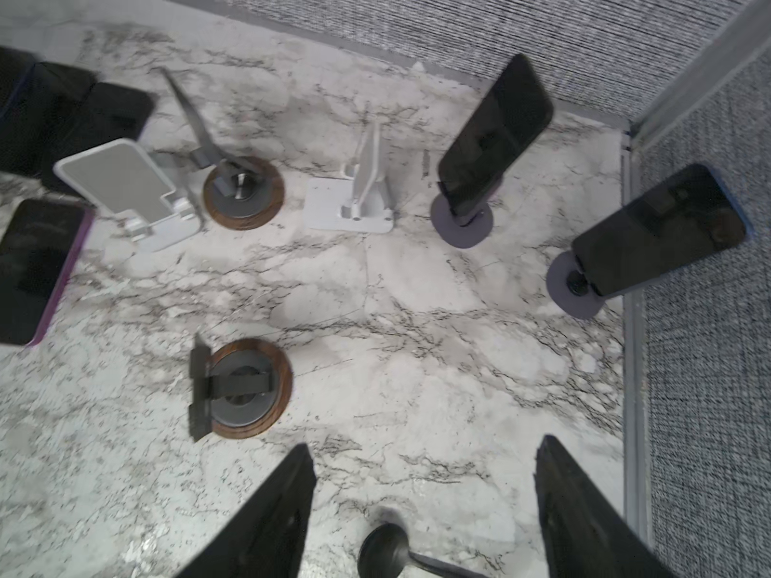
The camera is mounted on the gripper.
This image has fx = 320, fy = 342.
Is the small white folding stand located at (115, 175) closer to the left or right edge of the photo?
Left.
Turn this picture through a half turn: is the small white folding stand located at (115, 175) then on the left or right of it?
Right.
